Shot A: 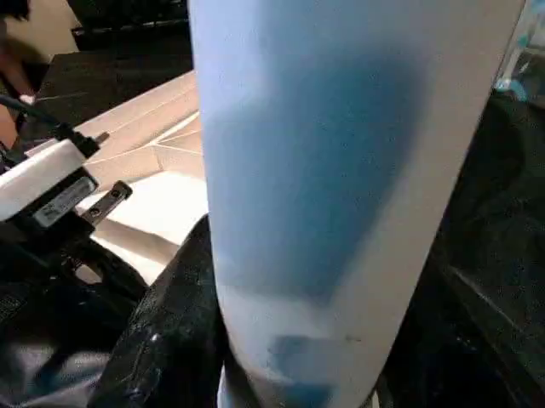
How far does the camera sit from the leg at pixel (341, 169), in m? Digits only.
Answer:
0.046
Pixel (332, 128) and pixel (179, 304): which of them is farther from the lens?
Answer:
pixel (179, 304)
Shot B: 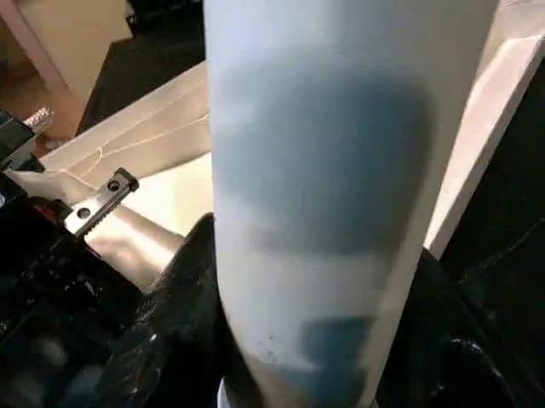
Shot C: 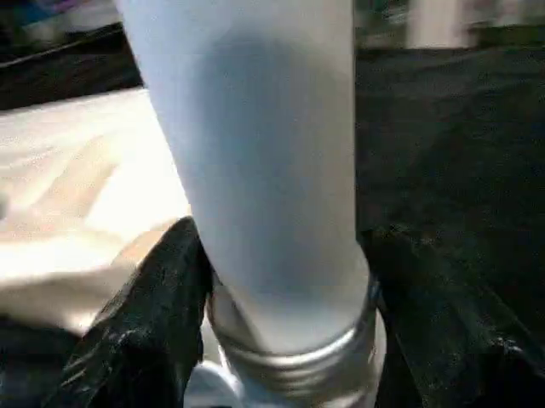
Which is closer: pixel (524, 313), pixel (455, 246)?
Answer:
pixel (524, 313)
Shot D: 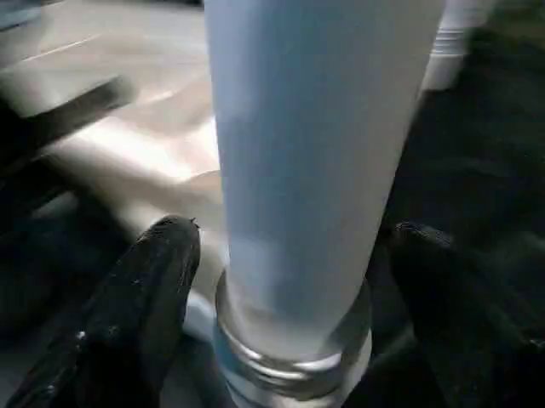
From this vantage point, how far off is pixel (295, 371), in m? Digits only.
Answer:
0.083
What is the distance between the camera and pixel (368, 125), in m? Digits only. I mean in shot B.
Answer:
0.043
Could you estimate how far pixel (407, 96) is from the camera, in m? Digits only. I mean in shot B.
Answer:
0.042
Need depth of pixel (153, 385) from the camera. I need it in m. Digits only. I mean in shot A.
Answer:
0.053
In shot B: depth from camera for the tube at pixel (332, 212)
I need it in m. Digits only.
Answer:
0.049
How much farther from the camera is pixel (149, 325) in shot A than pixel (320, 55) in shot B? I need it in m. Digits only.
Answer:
0.021
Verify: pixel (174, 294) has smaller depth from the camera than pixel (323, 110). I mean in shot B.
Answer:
no
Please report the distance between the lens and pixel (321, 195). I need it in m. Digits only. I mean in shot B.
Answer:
0.048
